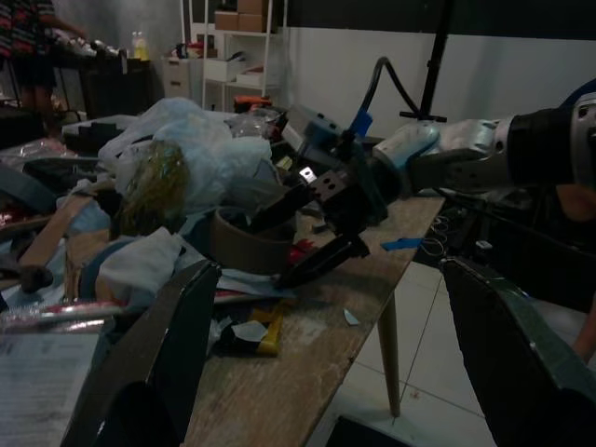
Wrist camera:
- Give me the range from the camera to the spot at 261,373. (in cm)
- 25.7 centimeters.
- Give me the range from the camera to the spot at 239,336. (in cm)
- 27.2 centimeters.
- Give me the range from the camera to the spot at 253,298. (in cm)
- 31.0 centimeters.
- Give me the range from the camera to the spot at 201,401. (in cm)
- 23.4 centimeters.
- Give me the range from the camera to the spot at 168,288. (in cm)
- 8.6 centimeters.
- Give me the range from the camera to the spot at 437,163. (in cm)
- 32.5 centimeters.
